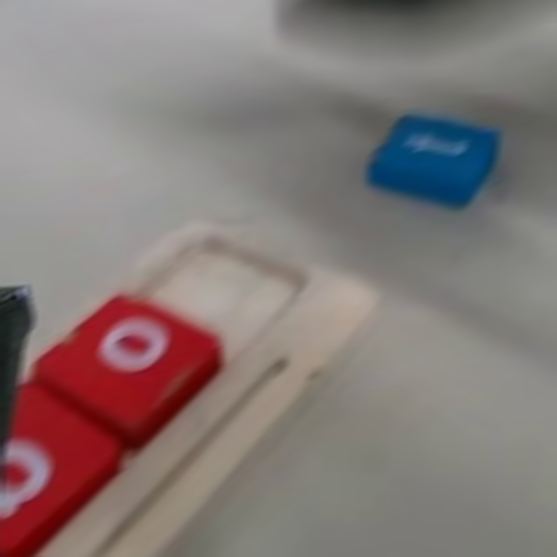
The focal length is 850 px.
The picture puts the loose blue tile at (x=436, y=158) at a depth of nine inches.
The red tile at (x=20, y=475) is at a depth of six inches.
